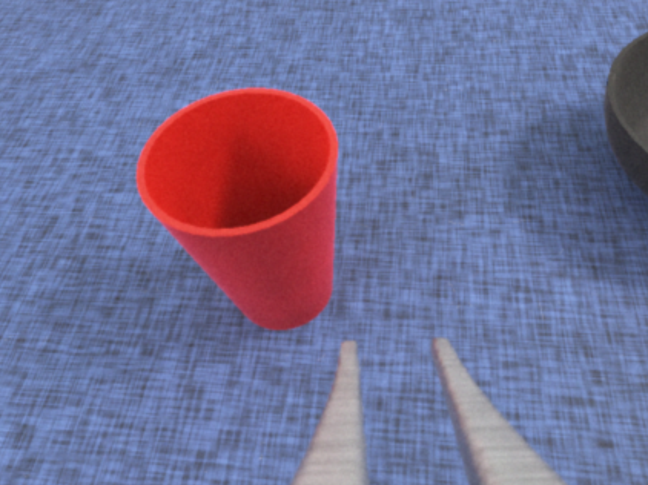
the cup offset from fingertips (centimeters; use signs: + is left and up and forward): 5.9, 0.6, 13.1
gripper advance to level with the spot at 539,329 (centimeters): 9.6
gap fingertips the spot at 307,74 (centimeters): 30.5
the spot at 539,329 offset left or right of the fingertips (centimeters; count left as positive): -9.2
